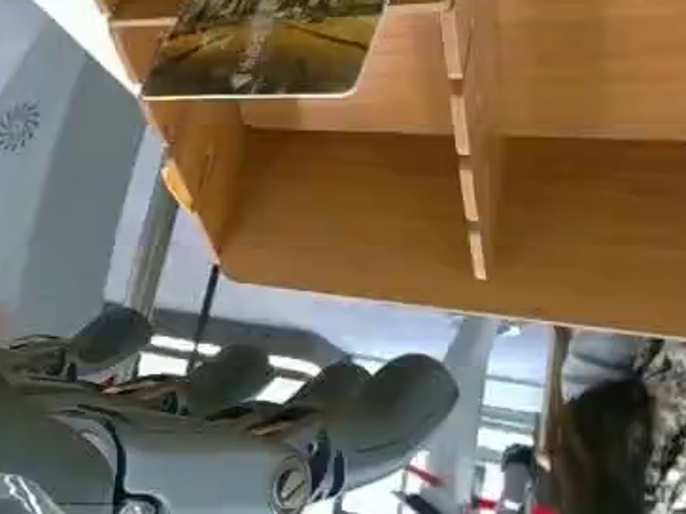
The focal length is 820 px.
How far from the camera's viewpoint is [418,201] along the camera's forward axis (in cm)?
28.9

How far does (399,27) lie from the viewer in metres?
0.259

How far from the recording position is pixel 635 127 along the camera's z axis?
10.67 inches

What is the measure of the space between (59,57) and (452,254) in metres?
1.181

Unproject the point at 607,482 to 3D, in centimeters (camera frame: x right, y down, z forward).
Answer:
(24.1, 20.8, 83.0)

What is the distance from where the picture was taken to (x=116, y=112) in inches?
52.99

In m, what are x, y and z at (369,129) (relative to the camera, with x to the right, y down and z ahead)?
(0.009, -0.047, 0.302)

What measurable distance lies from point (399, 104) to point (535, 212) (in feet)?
0.190

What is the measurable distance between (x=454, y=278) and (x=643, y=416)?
63.9 centimetres

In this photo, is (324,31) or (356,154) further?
(356,154)

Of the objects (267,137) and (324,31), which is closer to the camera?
(324,31)

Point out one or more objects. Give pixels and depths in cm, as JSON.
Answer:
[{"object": "wooden divided box", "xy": [615, 167], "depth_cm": 27.4}, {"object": "card", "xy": [278, 6], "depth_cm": 18.6}]

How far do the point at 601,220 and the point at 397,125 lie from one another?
0.246ft

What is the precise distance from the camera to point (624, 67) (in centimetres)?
25.3

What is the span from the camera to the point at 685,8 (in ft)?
0.764

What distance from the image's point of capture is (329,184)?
11.82 inches

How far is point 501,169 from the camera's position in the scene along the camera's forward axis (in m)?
0.278
